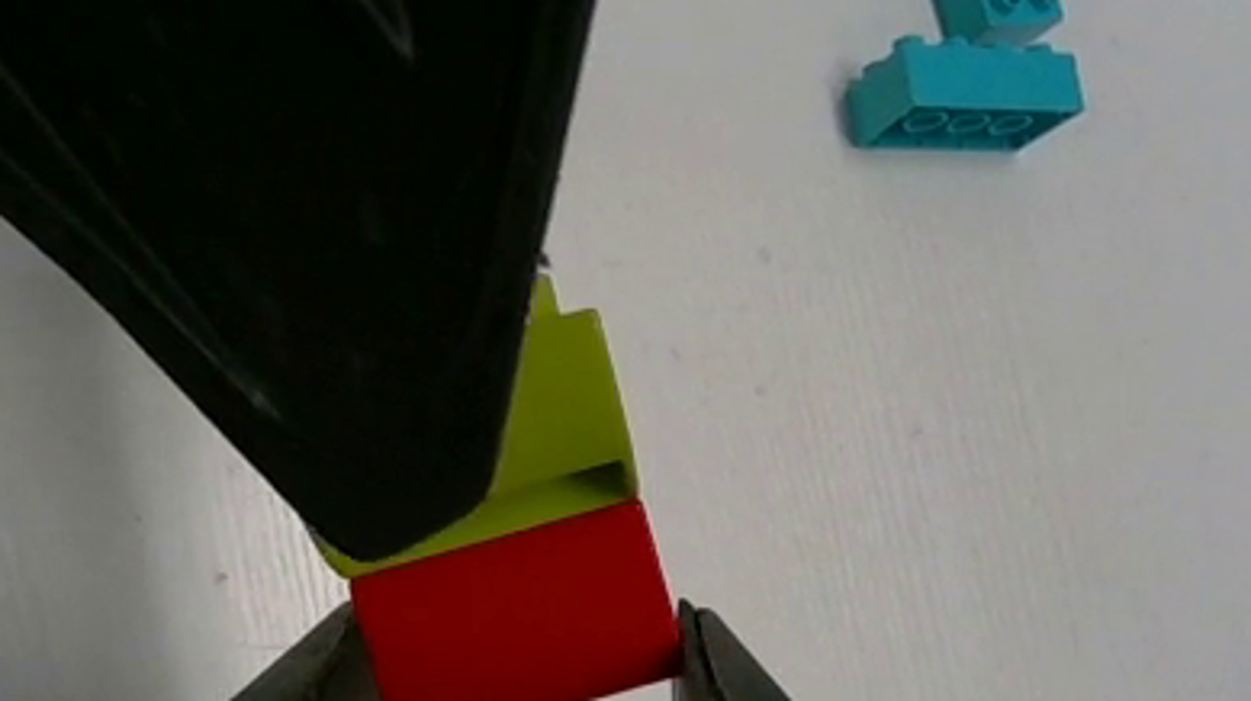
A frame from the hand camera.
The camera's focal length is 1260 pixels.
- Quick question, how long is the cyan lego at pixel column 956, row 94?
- 0.070 m
